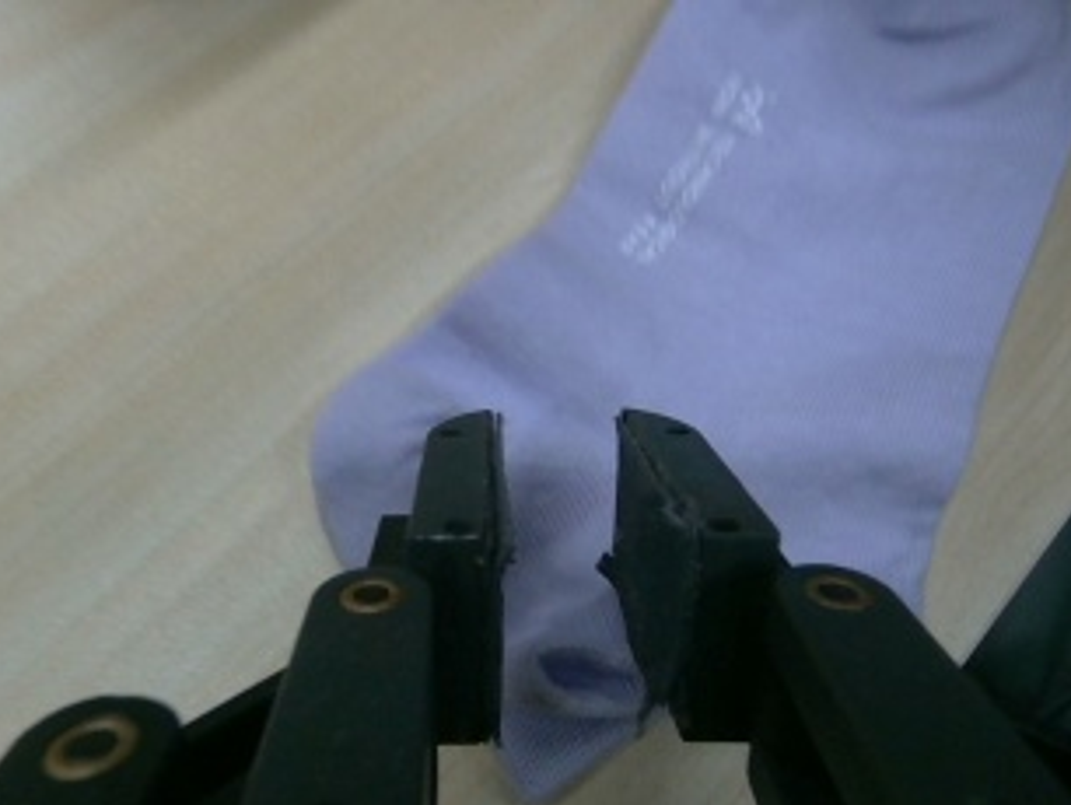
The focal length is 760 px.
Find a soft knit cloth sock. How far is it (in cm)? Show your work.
Pixel: (757, 288)
Edges: (568, 198), (937, 520)
Size in pixels = sqrt((937 - 568)^2 + (520 - 198)^2) = 490 px
Real size ≈ 8.9 cm
Depth = focal length * real size / size in pixels = 760 * 8.9 / 490 = 13.8 cm
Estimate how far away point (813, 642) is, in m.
0.06
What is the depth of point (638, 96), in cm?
15.9
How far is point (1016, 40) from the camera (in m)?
0.17
